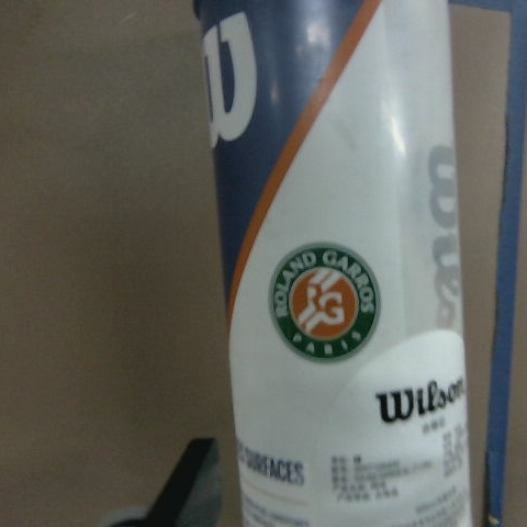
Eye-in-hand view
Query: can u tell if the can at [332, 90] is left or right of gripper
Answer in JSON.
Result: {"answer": "left"}
